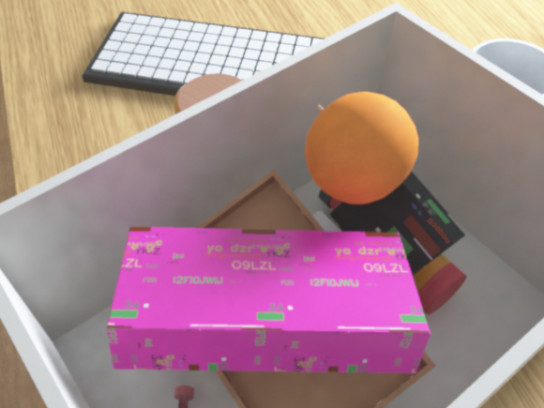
How far away does the box at (265, 302) sit from the point where this was shot?
33.3 centimeters

How far away does the bolt at (183, 405) sit from the point where this was shot?
42.7 centimeters

How far away does the surface at (306, 328) sit from the point where this was shot?
32.0 centimeters

